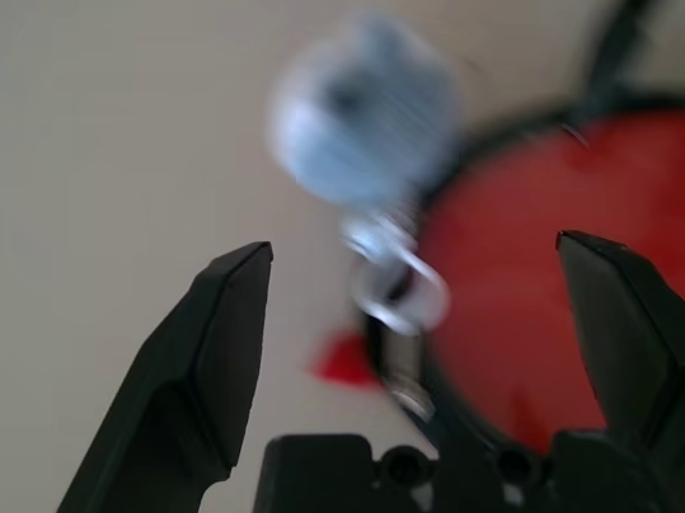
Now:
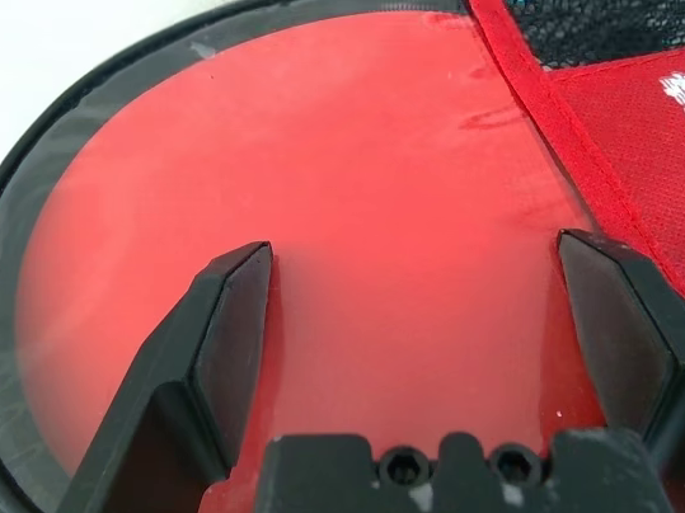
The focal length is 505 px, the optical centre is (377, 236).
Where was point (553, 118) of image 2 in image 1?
out of view
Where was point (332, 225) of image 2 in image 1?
hidden
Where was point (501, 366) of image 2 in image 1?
out of view
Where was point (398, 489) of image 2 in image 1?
on the gripper
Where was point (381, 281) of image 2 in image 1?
out of view
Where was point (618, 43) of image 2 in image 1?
out of view
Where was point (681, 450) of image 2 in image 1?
on the gripper
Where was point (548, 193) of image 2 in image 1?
out of view
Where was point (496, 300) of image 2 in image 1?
out of view
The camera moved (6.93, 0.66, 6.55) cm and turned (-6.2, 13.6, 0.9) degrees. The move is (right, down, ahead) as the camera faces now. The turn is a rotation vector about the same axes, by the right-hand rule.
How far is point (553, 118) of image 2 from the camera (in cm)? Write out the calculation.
In image 1: out of view, so can't triangulate
Estimated depth: about 14.0 cm
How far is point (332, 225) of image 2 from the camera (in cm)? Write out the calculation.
In image 1: hidden, so can't triangulate
Estimated depth: about 13.3 cm
